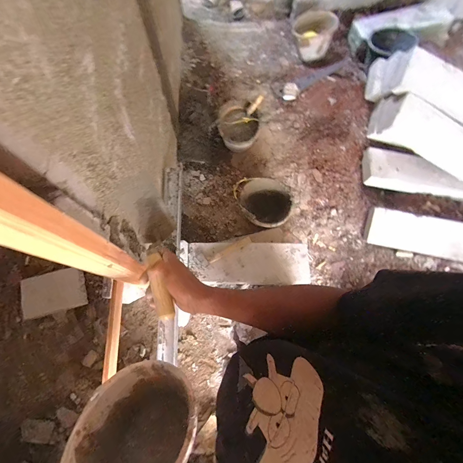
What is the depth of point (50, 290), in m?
1.291
